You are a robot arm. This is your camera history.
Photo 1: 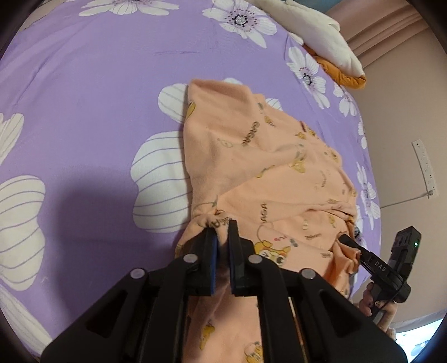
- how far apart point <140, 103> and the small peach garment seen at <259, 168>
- 12.0 cm
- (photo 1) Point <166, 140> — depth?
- 13.1 cm
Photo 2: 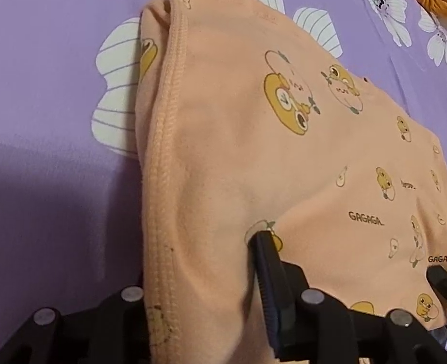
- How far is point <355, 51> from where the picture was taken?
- 27.2 cm
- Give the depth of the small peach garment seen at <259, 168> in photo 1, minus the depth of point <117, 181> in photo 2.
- 3.6 cm
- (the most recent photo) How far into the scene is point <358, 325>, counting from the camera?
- 7.5 cm
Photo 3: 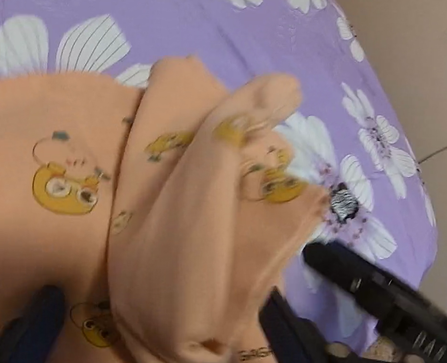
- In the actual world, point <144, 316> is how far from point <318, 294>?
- 17.0 cm
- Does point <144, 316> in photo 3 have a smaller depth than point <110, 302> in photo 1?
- no
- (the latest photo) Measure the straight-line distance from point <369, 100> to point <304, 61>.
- 25.7 cm
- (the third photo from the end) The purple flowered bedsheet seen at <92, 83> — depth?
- 10.4 cm
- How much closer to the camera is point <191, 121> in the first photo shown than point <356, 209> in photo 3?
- 17.3 cm
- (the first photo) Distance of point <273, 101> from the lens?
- 24.7 cm
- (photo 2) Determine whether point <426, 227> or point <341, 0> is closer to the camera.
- point <426, 227>
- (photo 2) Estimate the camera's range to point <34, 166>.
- 8.6 cm
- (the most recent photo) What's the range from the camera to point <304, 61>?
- 46.7 cm
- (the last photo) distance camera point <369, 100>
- 62.0 cm
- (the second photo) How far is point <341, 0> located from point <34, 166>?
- 39.8 cm
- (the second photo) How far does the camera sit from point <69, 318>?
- 7.2 cm
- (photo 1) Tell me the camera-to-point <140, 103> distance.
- 12.8 cm
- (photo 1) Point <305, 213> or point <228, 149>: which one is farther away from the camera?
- point <305, 213>
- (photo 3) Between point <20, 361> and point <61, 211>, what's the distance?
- 7.1 cm
